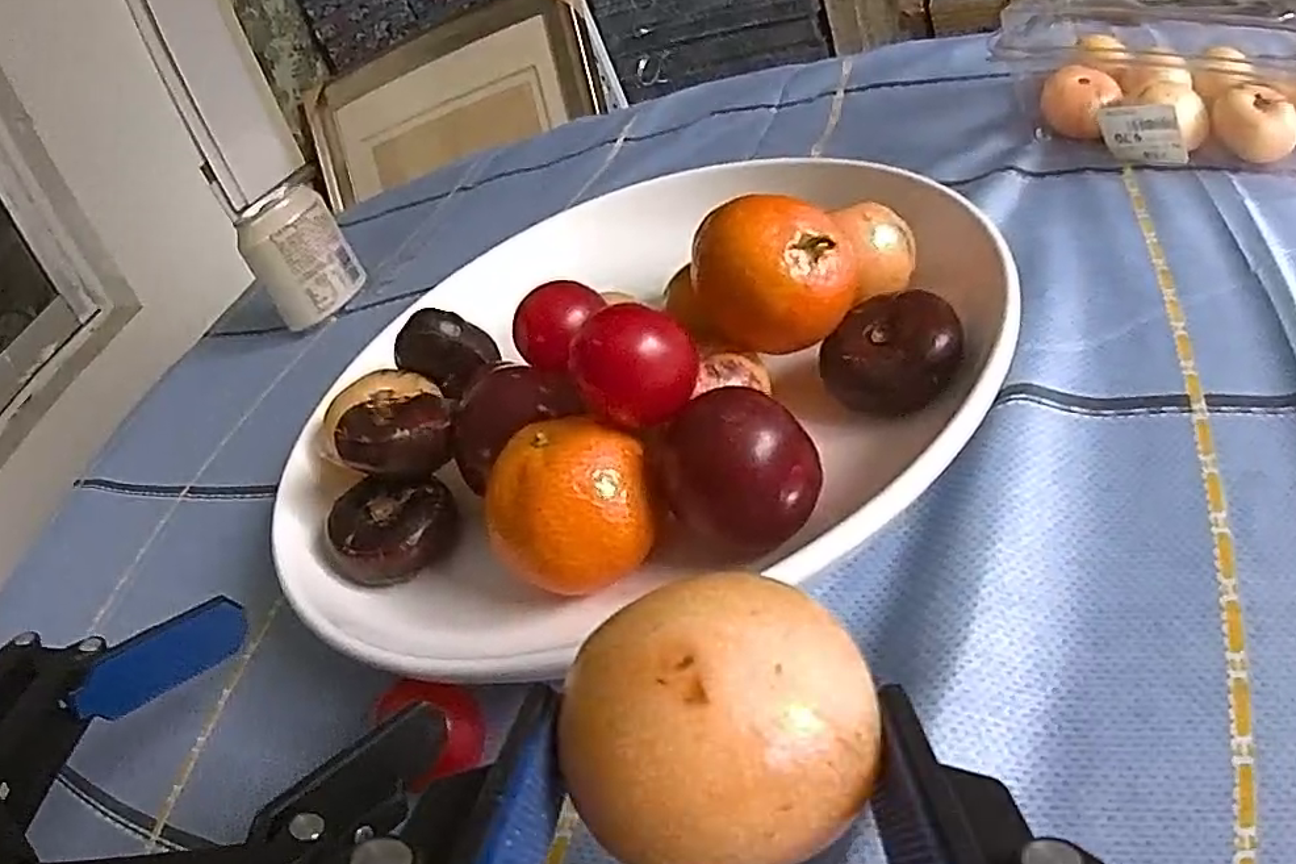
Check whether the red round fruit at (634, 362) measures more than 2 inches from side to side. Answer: no
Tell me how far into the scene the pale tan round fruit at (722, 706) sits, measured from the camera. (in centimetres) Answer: Around 9.6 centimetres.
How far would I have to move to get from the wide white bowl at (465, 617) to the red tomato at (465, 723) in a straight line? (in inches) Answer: Approximately 1.6 inches.
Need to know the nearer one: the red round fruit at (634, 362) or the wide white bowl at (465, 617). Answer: The red round fruit, it seems.
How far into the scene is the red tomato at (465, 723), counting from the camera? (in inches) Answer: 7.4 inches.
